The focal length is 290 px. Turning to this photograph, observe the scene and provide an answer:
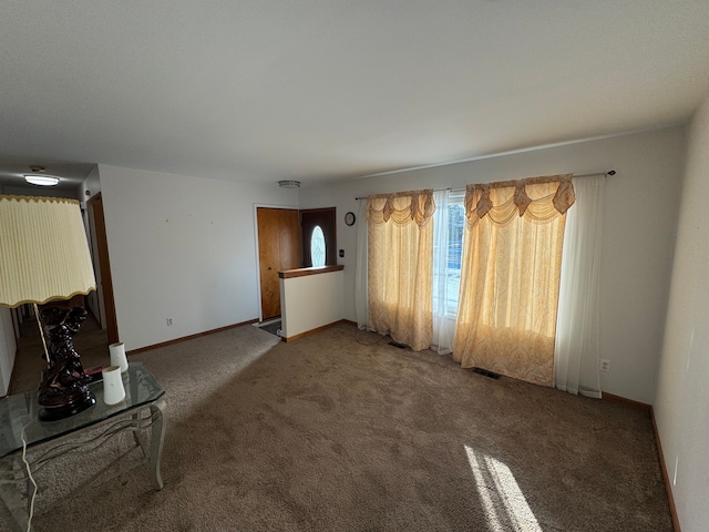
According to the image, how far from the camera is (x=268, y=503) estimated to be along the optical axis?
158 cm

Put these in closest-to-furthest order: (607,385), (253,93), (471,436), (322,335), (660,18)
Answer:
(660,18) < (253,93) < (471,436) < (607,385) < (322,335)

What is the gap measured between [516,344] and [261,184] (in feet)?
13.6

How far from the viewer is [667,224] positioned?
85.3 inches

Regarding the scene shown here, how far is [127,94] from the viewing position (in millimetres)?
1569

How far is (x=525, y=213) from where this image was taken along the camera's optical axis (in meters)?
2.69

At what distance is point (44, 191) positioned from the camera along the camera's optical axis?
520 centimetres

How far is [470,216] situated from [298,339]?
2700 millimetres

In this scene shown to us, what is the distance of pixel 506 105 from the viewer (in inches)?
69.2

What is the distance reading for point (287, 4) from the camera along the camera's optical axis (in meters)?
0.96

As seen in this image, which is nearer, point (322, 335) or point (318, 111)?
point (318, 111)

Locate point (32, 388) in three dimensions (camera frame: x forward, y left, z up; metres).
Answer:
(2.84, 3.19, -1.21)

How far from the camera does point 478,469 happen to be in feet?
5.93

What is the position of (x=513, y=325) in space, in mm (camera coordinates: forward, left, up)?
(2875, -1597, -595)

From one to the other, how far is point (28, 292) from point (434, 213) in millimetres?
3266

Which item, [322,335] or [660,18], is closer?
[660,18]

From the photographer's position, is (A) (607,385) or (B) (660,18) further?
(A) (607,385)

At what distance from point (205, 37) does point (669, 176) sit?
311 centimetres

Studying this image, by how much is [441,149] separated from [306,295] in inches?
100

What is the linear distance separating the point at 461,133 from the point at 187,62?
187 centimetres

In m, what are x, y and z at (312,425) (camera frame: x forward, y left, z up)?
(2.22, 0.32, -1.23)

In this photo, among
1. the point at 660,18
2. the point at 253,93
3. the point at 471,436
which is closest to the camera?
the point at 660,18

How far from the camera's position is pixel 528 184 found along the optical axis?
267 cm
